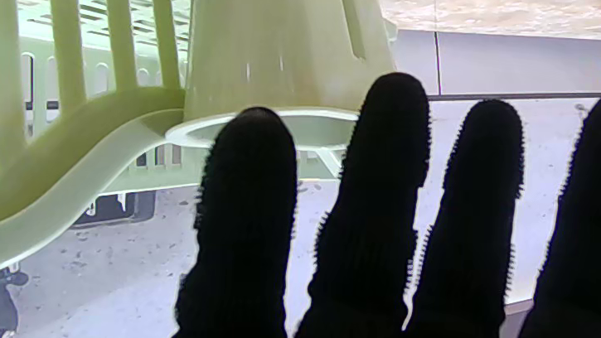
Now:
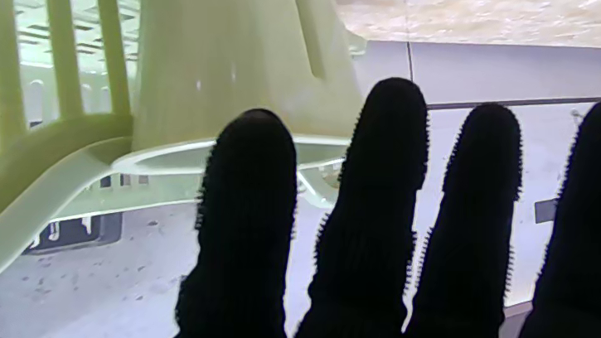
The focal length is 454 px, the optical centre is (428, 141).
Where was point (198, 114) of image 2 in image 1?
[246, 89]
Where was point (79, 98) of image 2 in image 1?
[133, 71]
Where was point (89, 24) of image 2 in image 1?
[144, 2]
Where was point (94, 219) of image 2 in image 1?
[129, 197]
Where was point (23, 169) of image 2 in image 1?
[83, 136]
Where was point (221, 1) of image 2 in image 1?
out of view
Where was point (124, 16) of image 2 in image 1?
out of view
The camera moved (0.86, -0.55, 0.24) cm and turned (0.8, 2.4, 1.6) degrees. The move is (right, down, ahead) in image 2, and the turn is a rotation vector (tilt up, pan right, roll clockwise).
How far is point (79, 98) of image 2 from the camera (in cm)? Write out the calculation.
Match in image 1: (133, 71)
Lens distortion: small
Without the rotation = (133, 71) rotated by (-0.8, -2.4, -1.6) degrees = (104, 84)
Disparity in x = 104 - 79 = 25 px
Pixels from centre = 104 - 428 = -324 px
Depth = (focal length * move right - pixels from centre * move ahead) / disparity = (454 * 0.86 - (-324) * 0.24) / 25 = (390.44 - (-77.76)) / 25 = 468.2 / 25 = 18.7 cm
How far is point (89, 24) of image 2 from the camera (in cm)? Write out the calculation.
Match in image 1: (144, 2)
Lens distortion: small
Without the rotation = (144, 2) rotated by (-0.8, -2.4, -1.6) degrees = (114, 14)
Disparity in x = 114 - 89 = 25 px
Pixels from centre = 114 - 428 = -314 px
Depth = (focal length * move right - pixels from centre * move ahead) / disparity = (454 * 0.86 - (-314) * 0.24) / 25 = (390.44 - (-75.36)) / 25 = 465.8 / 25 = 18.6 cm
